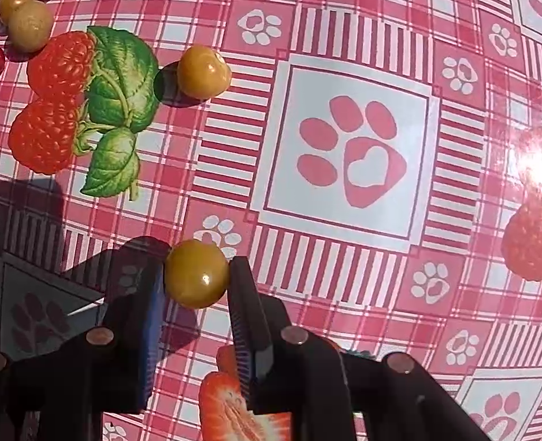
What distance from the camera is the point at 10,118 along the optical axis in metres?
0.138

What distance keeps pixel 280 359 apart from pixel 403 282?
8.1cm

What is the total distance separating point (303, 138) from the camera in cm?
13.6

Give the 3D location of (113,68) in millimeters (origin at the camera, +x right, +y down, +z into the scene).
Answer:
(-68, -67, 135)

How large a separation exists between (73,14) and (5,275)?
0.462 feet

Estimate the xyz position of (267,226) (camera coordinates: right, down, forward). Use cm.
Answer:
(-0.1, 0.2, 13.9)

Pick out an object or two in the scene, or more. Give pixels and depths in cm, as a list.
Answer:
- lone yellow tomato [203,72]: 12.5 cm
- yellow cherry tomato [197,274]: 10.9 cm
- strawberry-print tablecloth [348,143]: 13.6 cm

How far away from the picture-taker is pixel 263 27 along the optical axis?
0.437 ft

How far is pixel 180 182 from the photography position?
0.455ft

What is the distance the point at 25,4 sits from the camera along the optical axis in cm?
11.6

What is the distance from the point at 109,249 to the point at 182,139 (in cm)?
5.7

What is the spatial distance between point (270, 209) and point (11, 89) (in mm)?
144

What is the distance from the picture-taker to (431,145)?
0.443ft

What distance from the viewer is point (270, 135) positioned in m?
0.136

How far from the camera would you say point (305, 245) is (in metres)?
0.139
